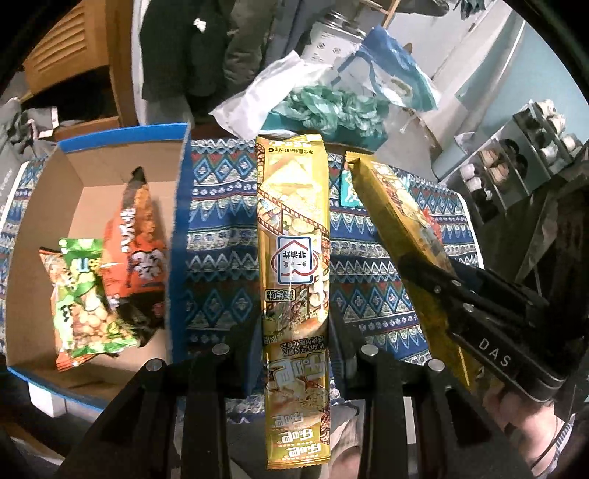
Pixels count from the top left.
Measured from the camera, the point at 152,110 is 19 in away.
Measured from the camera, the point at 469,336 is 3 in away.
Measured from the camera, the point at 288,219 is 4 in away.
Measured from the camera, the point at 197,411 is 2 in away.
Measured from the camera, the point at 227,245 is 11 in away.
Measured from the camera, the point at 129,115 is 20 in away.
